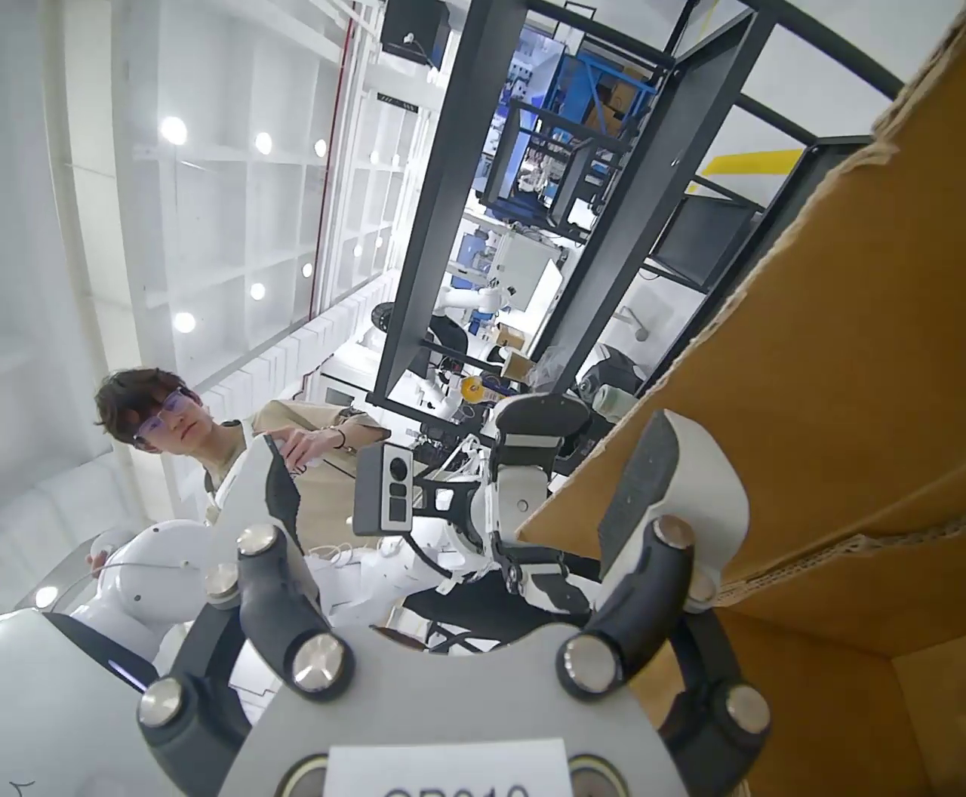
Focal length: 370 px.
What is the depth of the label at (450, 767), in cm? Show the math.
Actual size: about 3.5 cm
Endpoints: (327, 767), (568, 767)
Apparent size = 568 - 327 = 241 px
Depth = focal length * actual size / apparent size = 370 * 3.5 / 241 = 5.4 cm
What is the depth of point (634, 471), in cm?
10.1
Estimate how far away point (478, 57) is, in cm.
48.3
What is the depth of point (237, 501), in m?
0.09
